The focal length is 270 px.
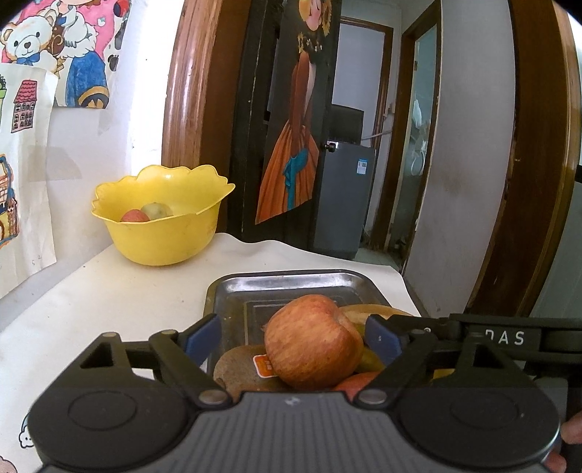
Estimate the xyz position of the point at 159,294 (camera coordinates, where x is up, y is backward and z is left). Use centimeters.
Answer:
(-6.8, -29.8, 16.0)

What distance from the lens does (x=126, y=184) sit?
0.399 m

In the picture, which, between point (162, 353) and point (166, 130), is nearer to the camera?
point (162, 353)

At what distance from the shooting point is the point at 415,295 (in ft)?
4.593

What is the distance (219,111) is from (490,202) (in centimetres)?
93.9

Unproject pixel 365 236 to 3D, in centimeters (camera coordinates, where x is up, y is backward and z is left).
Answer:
(0.7, -236.9, -66.8)

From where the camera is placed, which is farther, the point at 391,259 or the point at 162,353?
the point at 391,259

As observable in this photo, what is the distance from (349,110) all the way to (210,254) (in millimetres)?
1997

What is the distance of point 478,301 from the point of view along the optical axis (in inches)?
29.32

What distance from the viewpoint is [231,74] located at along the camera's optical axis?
530 mm

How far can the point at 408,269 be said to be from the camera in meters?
1.548

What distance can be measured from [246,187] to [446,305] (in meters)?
0.984

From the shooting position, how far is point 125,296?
0.280 meters

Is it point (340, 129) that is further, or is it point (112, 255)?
point (340, 129)

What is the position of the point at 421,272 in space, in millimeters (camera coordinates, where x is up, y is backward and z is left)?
(-189, -1373, -719)

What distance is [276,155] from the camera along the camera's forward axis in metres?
0.860

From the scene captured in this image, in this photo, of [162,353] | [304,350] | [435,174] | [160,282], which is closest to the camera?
[162,353]

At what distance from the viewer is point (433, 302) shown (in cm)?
118.8

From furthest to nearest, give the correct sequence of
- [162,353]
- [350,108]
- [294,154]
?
[350,108] → [294,154] → [162,353]

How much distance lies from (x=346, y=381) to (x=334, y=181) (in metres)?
1.686

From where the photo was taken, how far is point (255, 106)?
0.668 m

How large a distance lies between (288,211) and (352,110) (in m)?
1.395

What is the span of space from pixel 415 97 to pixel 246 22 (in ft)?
6.285
